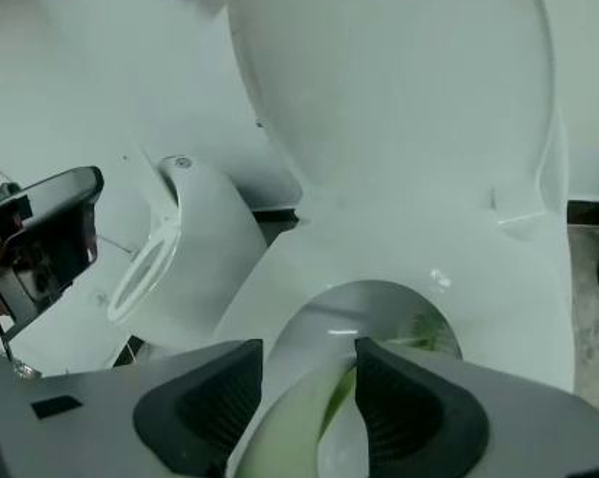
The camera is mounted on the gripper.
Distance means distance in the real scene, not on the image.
Please compute the straight-line distance between the spot at pixel x=476, y=320 and the spot at pixel x=141, y=158. Answer: approx. 81.2 centimetres
Is it more than 20 centimetres from the camera to the spot at pixel x=263, y=333? True or false? Answer: true
Estimate the distance between the camera and the spot at pixel x=495, y=157. Answer: approx. 17.0 centimetres
